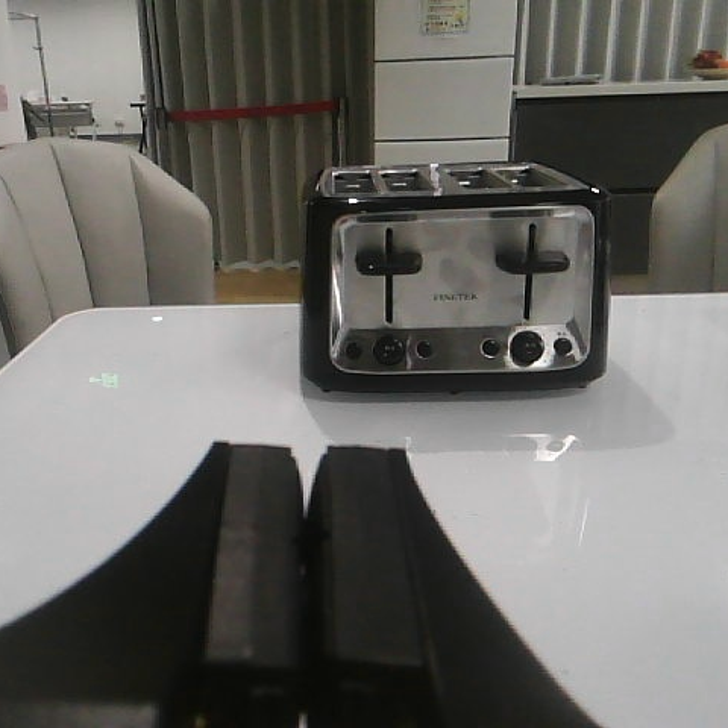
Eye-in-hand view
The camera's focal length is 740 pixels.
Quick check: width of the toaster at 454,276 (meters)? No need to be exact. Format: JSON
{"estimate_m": 0.25}
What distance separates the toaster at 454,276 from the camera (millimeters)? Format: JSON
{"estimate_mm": 613}
